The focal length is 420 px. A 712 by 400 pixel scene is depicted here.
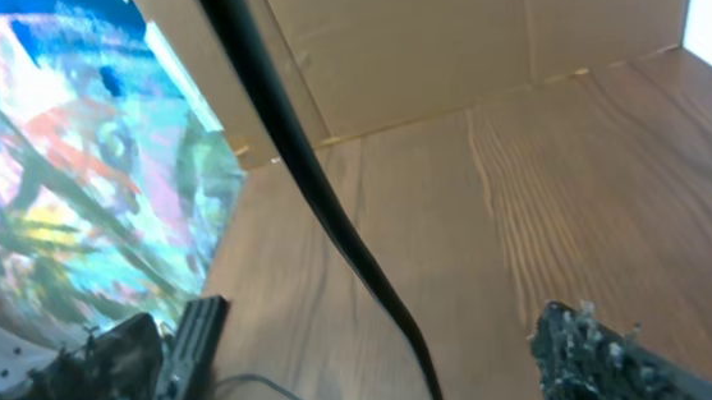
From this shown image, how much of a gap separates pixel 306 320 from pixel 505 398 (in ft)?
0.828

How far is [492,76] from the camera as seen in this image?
29.10 inches

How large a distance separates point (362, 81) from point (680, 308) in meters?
0.563

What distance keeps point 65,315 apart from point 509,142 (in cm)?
148.3

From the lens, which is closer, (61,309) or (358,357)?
(358,357)

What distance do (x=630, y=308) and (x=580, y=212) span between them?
13.6cm

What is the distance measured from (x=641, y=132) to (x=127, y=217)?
1.089 meters

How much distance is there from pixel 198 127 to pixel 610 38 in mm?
762

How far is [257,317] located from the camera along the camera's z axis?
56.5cm

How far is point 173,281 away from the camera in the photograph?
1192 millimetres

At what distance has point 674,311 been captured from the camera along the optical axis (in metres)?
0.395

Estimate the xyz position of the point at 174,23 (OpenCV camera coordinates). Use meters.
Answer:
(-0.319, -0.310, 0.710)

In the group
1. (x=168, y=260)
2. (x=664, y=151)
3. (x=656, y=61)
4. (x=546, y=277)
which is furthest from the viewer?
(x=168, y=260)

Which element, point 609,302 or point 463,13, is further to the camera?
point 463,13

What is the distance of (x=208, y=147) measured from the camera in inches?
34.46

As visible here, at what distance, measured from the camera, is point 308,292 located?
56.9 centimetres

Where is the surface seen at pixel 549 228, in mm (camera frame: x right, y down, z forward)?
(232, 34, 509)

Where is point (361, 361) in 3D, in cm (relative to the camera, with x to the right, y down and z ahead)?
(0.5, 18.1, 46.5)

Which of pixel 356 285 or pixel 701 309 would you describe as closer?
pixel 701 309

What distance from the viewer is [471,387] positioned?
403mm

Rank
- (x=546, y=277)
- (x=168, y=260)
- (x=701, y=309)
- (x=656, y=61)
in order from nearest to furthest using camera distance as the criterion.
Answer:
(x=701, y=309) → (x=546, y=277) → (x=656, y=61) → (x=168, y=260)

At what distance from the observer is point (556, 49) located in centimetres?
70.2

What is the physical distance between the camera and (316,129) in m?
0.832
